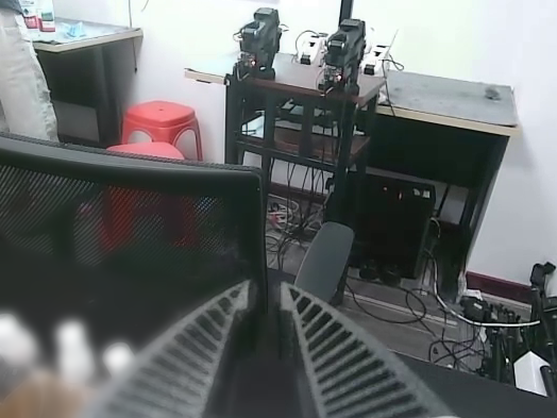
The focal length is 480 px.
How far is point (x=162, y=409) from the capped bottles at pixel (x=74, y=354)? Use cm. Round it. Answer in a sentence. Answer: Measured point to point, point (x=162, y=409) and the capped bottles at pixel (x=74, y=354) are 25 cm apart.
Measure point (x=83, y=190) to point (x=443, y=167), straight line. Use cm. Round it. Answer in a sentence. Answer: The distance of point (x=83, y=190) from point (x=443, y=167) is about 127 cm.
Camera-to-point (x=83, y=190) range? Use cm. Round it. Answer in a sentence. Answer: The camera depth at point (x=83, y=190) is 50 cm.
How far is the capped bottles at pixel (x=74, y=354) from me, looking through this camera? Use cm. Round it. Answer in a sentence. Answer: The capped bottles at pixel (x=74, y=354) appear at a camera distance of 30 cm.
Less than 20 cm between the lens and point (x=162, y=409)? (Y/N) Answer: Y
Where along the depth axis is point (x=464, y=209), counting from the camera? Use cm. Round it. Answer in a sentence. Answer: From the viewpoint of this photo, point (x=464, y=209) is 164 cm away.
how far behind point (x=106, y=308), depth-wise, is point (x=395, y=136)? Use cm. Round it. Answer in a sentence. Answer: The front-to-back separation from point (x=106, y=308) back to point (x=395, y=136) is 99 cm.
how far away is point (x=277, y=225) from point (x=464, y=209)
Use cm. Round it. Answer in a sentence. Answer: The actual distance between point (x=464, y=209) and point (x=277, y=225) is close to 67 cm.
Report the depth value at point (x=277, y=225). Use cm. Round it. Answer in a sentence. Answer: The camera depth at point (x=277, y=225) is 179 cm.
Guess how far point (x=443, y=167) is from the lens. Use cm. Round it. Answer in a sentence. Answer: The z-distance from the camera to point (x=443, y=167) is 154 cm.
